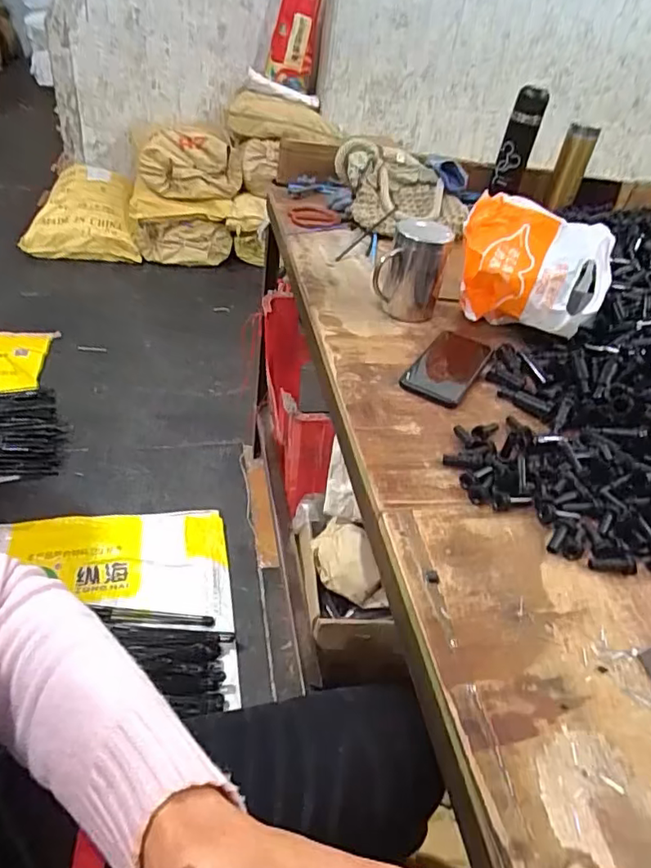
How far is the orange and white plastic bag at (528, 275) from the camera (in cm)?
75.9
